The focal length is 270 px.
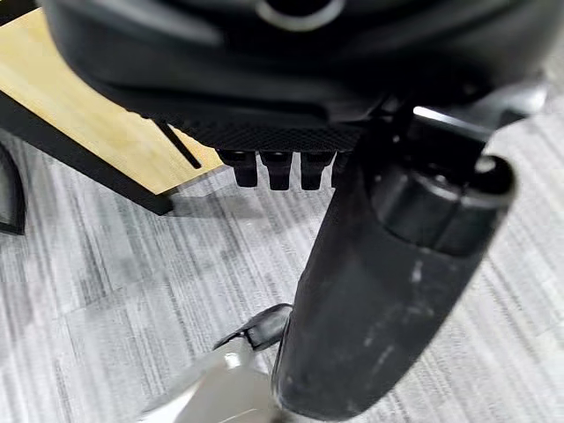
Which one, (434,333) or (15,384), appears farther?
(15,384)

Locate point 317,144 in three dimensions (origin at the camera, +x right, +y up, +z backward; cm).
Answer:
(0.7, 2.3, -8.0)

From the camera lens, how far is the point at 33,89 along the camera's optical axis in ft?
0.958

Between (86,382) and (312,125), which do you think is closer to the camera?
(312,125)

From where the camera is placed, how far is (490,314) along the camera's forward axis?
0.550 metres

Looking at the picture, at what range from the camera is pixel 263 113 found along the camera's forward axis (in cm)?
6.0

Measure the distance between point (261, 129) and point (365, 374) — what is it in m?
0.071

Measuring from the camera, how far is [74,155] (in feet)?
1.287

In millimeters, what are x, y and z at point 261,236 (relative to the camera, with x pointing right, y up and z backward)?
(-81, -36, -627)

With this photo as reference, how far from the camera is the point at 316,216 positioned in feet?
2.070

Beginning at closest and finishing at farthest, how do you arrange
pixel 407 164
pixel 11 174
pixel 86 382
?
1. pixel 407 164
2. pixel 86 382
3. pixel 11 174

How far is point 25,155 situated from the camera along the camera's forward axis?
0.721m

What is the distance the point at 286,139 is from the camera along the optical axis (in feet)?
0.255

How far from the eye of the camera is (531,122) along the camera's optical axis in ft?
2.160

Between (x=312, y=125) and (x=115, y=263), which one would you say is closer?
(x=312, y=125)

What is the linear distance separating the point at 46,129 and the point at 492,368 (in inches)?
32.73

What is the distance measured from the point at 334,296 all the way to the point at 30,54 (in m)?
0.385

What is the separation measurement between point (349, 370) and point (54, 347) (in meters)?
0.797

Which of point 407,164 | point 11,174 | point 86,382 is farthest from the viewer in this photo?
point 11,174

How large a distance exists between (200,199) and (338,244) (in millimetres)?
651

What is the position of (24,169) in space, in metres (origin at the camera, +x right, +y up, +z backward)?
(-0.729, 0.138, -0.711)

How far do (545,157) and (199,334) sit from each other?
0.892 metres

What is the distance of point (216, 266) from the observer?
61.6 centimetres
